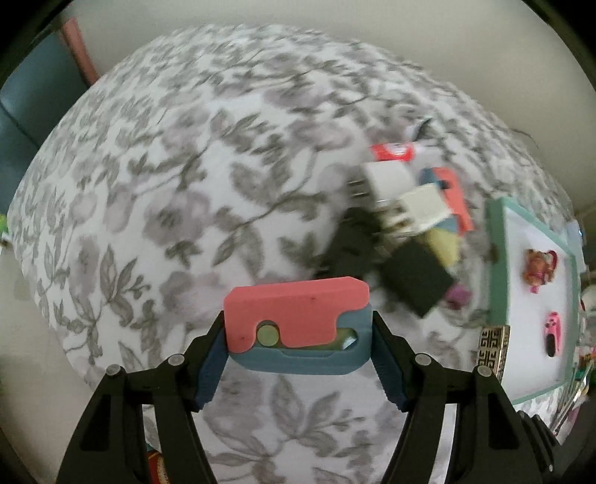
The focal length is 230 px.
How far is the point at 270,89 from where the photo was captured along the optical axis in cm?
23.5

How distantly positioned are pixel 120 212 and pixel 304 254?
0.642ft

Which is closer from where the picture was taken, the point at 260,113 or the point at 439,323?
the point at 439,323

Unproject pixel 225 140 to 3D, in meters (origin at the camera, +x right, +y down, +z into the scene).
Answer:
(-0.074, -0.120, 0.209)

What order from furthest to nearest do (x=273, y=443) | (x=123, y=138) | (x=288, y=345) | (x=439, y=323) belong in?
(x=123, y=138) → (x=439, y=323) → (x=273, y=443) → (x=288, y=345)

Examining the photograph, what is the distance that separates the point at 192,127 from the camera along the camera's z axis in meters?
0.214

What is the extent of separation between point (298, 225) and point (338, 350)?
4.44 inches

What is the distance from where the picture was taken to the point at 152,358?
15.1cm

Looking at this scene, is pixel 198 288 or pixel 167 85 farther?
pixel 167 85

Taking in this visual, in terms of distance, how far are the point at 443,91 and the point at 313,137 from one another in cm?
30.6

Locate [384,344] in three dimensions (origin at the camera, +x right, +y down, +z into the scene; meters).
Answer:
(0.037, 0.037, 0.087)

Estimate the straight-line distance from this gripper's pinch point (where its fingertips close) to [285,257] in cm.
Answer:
6.0

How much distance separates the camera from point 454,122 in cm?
24.0

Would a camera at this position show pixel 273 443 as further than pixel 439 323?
No

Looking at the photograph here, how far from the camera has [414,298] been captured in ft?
0.483

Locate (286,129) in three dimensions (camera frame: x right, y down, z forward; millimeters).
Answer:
(-11, -134, 215)

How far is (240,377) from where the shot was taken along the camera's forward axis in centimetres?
15.3

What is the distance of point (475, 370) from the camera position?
0.060m

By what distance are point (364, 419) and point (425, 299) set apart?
4.29 inches

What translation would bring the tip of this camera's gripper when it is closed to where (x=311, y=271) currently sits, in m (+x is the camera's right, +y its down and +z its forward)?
(0.012, -0.022, 0.047)

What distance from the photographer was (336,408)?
149 millimetres

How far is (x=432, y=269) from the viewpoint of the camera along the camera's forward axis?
0.481 feet

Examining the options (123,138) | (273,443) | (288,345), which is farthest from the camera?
(123,138)

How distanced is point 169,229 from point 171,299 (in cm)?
6.3

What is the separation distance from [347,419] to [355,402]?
17mm

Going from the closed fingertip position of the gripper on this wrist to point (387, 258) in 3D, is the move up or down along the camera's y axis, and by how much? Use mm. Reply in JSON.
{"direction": "up", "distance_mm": 33}

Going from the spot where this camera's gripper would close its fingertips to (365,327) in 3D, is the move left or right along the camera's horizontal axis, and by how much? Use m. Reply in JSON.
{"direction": "right", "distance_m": 0.033}
